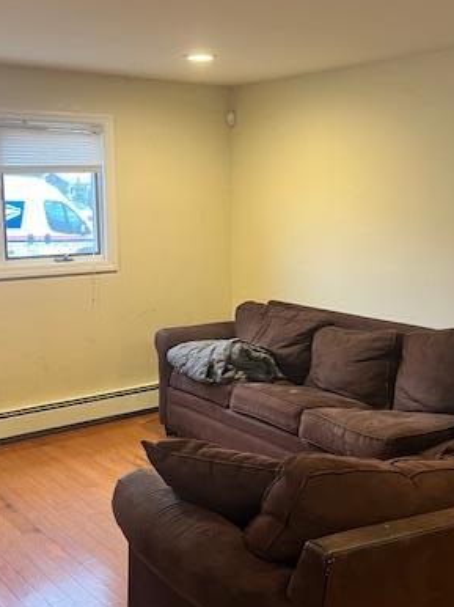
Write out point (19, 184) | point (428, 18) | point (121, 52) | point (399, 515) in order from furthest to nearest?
point (19, 184)
point (121, 52)
point (428, 18)
point (399, 515)

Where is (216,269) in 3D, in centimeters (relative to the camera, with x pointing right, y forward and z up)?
(-8, 553, 25)

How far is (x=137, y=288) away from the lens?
5.14m

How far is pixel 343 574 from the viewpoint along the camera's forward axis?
162 centimetres

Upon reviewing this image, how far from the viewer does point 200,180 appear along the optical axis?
5313 mm

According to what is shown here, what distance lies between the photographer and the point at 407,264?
13.9 feet

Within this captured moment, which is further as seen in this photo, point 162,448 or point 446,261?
point 446,261

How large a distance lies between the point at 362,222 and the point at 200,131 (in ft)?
4.75

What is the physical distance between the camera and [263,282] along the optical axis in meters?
5.33

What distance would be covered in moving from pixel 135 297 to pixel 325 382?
1.64 m

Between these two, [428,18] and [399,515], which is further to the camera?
[428,18]

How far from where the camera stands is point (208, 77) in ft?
16.1

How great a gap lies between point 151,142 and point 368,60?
157 centimetres

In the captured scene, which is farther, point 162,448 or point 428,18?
point 428,18

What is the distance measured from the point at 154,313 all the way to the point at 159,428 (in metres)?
0.84

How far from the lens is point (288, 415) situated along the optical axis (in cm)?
371

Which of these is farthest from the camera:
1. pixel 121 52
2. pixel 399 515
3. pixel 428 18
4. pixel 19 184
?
pixel 19 184

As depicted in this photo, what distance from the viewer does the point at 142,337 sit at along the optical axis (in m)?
5.21

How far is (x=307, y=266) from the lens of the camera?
493 centimetres

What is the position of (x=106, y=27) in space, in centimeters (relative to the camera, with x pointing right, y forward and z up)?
(-52, 328, 120)

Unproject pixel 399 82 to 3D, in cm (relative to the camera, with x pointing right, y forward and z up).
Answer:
(97, 417, 123)

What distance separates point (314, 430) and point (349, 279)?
1388mm

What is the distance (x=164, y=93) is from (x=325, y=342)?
2074 mm
